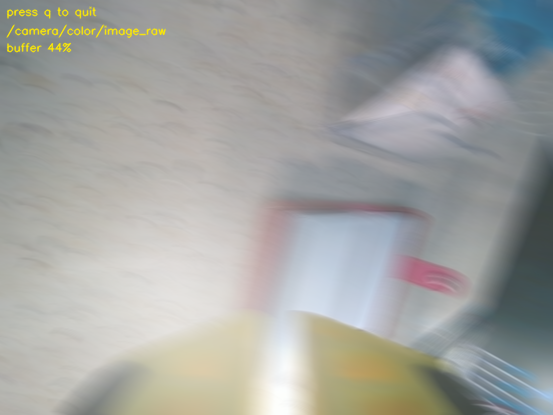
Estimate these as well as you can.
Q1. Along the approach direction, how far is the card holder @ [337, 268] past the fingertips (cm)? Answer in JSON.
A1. {"answer_cm": 8.4}

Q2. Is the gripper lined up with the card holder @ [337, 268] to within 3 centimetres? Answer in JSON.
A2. {"answer": false}

